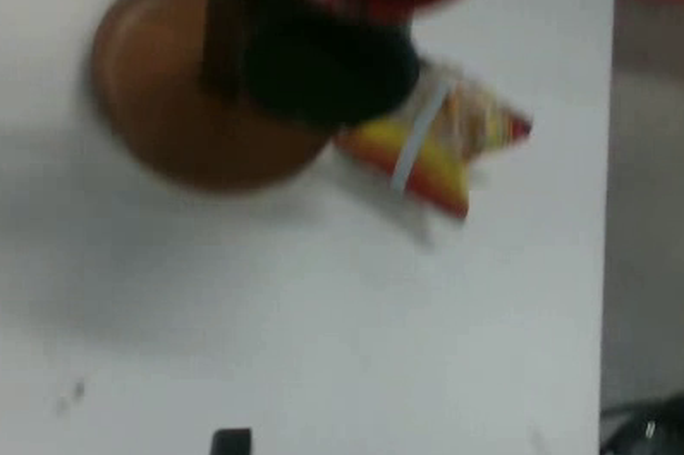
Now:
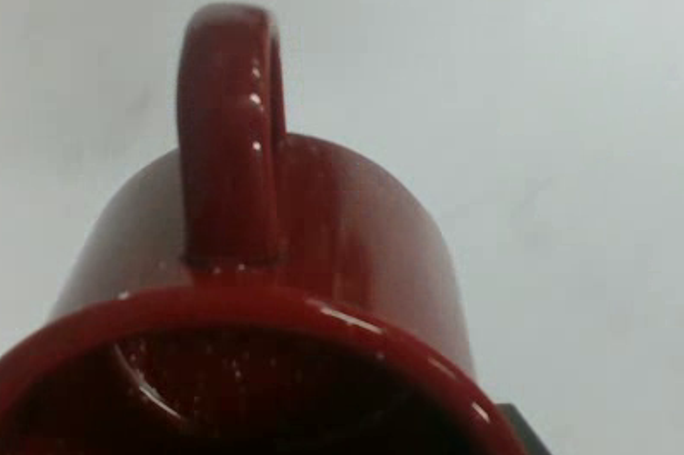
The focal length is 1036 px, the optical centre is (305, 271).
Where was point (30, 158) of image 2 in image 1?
out of view
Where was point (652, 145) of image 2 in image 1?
out of view
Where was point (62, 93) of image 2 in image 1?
out of view
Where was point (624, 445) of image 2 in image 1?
out of view
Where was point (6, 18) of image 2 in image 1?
out of view
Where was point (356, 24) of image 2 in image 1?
[148, 431]
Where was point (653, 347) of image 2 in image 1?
out of view
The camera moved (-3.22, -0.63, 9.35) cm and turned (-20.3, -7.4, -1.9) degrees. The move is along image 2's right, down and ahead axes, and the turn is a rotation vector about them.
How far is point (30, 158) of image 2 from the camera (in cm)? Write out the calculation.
Match in image 1: out of view, so can't triangulate
Depth by eye ≈ 43.9 cm
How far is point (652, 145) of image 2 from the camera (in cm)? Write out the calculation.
Match in image 1: out of view, so can't triangulate
Depth by eye ≈ 44.3 cm
